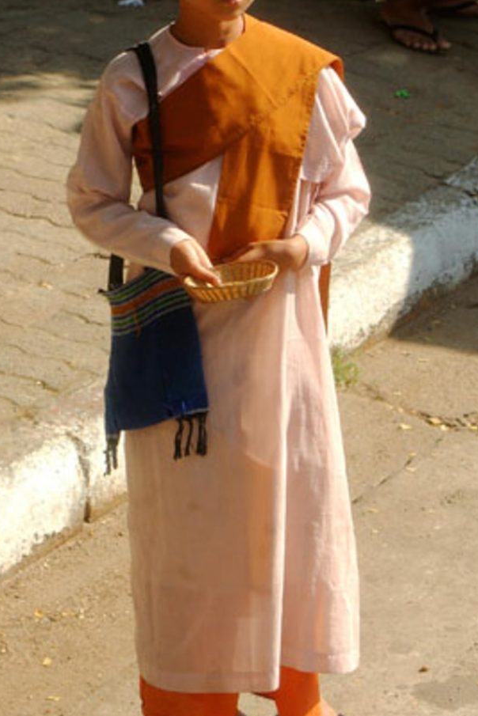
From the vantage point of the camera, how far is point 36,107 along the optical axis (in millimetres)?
12337

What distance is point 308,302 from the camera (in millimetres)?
5873

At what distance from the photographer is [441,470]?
8603mm

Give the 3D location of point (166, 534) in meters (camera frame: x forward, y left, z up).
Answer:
(5.82, 0.13, -0.32)

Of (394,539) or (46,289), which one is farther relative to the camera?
(46,289)

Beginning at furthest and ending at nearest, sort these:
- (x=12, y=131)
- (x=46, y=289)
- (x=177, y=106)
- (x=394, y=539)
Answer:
(x=12, y=131)
(x=46, y=289)
(x=394, y=539)
(x=177, y=106)

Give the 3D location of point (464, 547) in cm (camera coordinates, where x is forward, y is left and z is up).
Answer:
(784, -54, -46)

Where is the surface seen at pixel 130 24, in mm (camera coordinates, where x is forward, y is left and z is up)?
(14261, 475, 1464)

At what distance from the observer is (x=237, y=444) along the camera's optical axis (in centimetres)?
569

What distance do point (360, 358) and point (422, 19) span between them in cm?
470

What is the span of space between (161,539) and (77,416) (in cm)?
219

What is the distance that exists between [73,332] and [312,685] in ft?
10.0

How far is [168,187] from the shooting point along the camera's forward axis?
5680mm

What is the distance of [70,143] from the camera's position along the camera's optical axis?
1179 cm

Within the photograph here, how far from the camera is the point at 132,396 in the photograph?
19.0ft

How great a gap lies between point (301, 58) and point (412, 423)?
3.54 metres

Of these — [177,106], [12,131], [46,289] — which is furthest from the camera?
[12,131]

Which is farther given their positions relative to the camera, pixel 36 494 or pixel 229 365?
pixel 36 494

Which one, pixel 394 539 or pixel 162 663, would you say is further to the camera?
pixel 394 539

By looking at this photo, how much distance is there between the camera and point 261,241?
5663mm

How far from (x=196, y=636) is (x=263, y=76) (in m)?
1.02

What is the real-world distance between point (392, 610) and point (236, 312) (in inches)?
69.7

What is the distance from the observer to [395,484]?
846 centimetres
